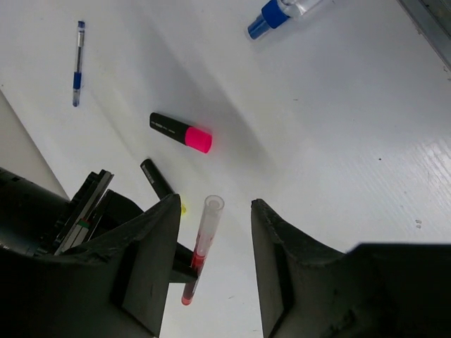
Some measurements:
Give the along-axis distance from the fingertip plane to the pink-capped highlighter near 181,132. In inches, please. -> 7.4in.
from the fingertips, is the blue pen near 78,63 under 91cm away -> Yes.
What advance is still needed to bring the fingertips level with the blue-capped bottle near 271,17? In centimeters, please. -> 18.0cm.
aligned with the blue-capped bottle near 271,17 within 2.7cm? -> No.
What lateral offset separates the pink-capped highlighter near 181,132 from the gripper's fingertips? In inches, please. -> Left by 2.1in.
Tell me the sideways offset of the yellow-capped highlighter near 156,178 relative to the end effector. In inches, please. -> Left by 4.0in.
